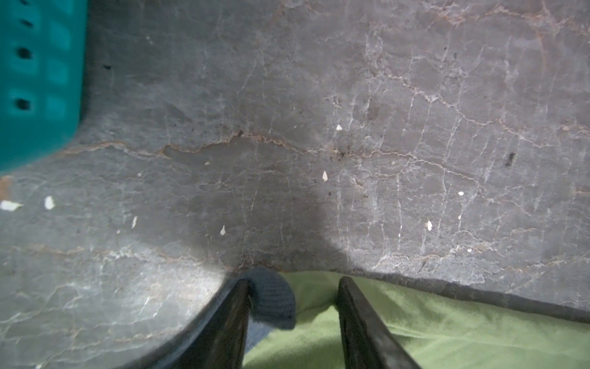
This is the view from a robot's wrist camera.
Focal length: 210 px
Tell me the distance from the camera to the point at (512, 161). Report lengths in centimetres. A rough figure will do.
13 cm
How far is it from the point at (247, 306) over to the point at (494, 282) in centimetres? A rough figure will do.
17 cm
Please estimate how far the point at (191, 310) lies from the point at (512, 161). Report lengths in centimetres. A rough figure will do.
21 cm
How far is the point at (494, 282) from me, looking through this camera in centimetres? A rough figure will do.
14 cm
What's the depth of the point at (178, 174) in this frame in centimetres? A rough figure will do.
10 cm
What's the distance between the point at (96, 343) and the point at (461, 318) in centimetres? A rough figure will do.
20 cm
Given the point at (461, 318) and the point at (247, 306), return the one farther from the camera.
the point at (461, 318)
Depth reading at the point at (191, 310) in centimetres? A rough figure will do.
11 cm
